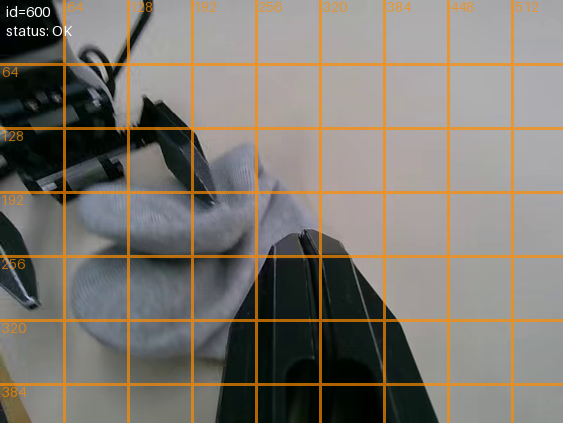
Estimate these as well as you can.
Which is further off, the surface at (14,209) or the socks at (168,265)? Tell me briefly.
The surface at (14,209).
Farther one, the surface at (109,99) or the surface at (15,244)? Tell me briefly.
The surface at (109,99) is further away.
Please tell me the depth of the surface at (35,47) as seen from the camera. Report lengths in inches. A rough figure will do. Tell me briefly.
I'd say 6 inches.
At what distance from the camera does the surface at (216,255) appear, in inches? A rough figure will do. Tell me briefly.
I'd say 6 inches.
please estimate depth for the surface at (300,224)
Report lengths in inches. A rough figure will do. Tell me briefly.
Depth: 7 inches.
